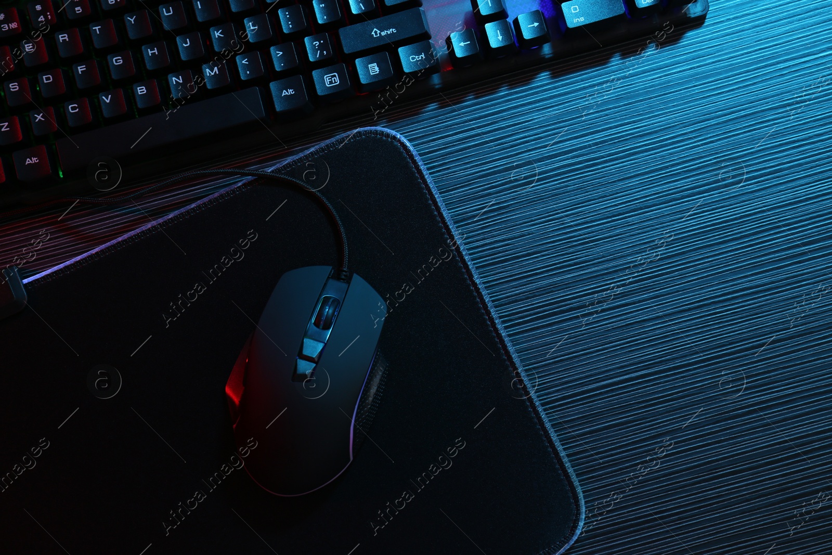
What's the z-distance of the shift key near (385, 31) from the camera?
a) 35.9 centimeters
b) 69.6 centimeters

a

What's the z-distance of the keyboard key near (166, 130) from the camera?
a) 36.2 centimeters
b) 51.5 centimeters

a

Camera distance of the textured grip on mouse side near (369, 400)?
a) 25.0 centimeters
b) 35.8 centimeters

b

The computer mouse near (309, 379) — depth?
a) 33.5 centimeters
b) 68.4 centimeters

a

